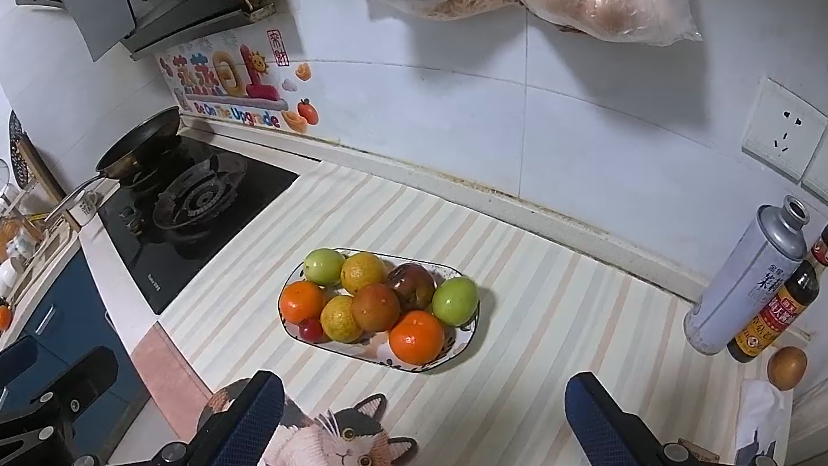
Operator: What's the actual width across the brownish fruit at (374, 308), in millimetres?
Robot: I'd say 53 millimetres.
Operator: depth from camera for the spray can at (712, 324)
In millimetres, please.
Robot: 356 millimetres.
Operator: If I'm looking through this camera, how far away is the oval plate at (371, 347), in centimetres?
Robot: Maybe 45.3 centimetres.
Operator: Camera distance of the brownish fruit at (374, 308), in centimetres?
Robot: That's 39.6 centimetres.
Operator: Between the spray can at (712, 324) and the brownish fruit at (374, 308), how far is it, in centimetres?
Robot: The distance is about 42.6 centimetres.
